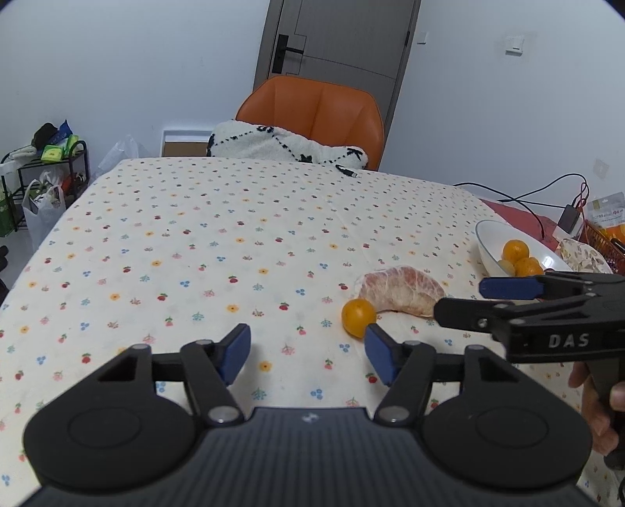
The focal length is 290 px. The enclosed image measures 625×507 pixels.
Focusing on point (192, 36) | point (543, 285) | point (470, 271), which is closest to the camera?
point (543, 285)

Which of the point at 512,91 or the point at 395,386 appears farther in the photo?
the point at 512,91

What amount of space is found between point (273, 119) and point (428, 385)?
96.1 cm

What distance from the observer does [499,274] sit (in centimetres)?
25.6

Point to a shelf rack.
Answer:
[43,175]

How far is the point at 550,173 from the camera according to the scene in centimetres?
74.1

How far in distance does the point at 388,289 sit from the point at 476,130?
4.101 feet

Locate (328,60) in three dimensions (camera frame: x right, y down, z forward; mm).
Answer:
(107, -1165, 1395)

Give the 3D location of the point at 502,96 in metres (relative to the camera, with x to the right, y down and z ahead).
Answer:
(0.817, -0.697, 0.878)

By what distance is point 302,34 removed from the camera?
1.267 metres

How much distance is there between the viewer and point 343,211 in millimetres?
365

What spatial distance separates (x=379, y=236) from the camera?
32.8 centimetres

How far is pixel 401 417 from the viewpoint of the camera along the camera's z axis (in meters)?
0.058

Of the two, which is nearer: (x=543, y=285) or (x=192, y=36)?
(x=543, y=285)

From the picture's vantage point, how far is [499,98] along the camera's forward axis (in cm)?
90.2

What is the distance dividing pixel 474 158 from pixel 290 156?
0.866 meters

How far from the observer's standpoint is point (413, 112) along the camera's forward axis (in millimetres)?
1484

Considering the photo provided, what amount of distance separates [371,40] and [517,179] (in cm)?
119.4

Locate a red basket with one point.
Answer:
[601, 238]
